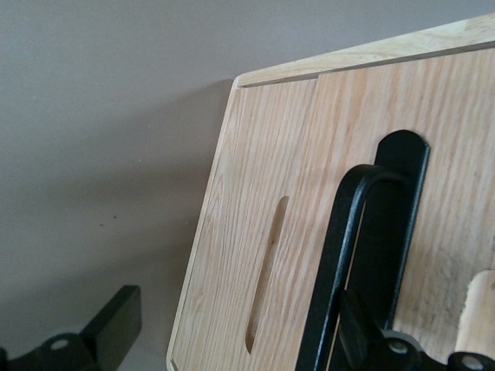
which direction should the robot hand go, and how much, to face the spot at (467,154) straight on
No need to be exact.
The move is 4 inches to the right and 2 inches up.
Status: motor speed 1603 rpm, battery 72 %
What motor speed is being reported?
The reported motor speed is 1603 rpm.
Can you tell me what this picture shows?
It shows a light wooden object with a black handle on it, seen against a plain grey surface, with dark gripper parts along the bottom edge.
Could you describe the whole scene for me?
A pale wooden piece with visible grain, a narrow slot and a black handle fills the right side of the view. Behind it is a plain grey surface with soft shadows and a few tiny dark specks. Dark gripper parts poke in along the bottom edge.
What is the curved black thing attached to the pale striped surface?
It is a black handle.
